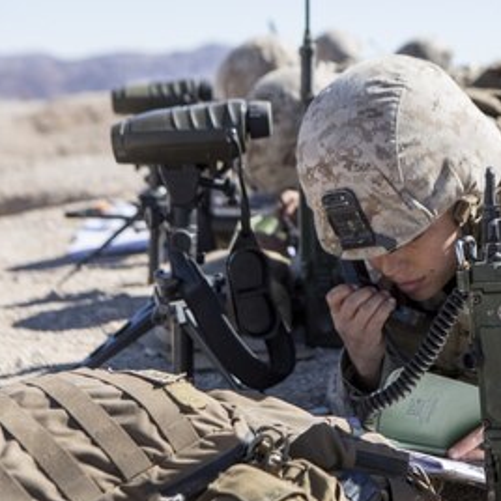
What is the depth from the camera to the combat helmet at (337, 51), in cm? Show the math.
Edges: (315, 49), (360, 49)
Real size across the view ≈ 33.9 cm
Apparent size = 360 - 315 = 45 px
Focal length ≈ 1440 px
Distance from the camera = focal length * real size / apparent size = 1440 * 33.9 / 45 = 1084.8 cm
